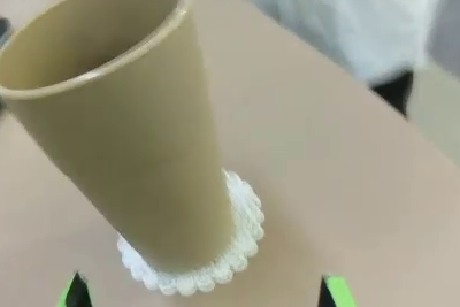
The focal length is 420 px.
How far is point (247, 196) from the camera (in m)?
0.28
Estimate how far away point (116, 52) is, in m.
0.20
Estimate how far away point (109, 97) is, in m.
0.13
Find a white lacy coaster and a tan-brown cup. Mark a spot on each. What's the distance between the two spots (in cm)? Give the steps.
White lacy coaster: pixel (247, 214), depth ≈ 26.8 cm
Tan-brown cup: pixel (101, 78), depth ≈ 12.6 cm
Offset across the image ≈ 8.3 cm
Depth offset = 26.8 - 12.6 = 14.2 cm
Straight-line distance = sqrt(offset across the image^2 + depth offset^2) = sqrt(8.3^2 + 14.2^2) = 16.4 cm
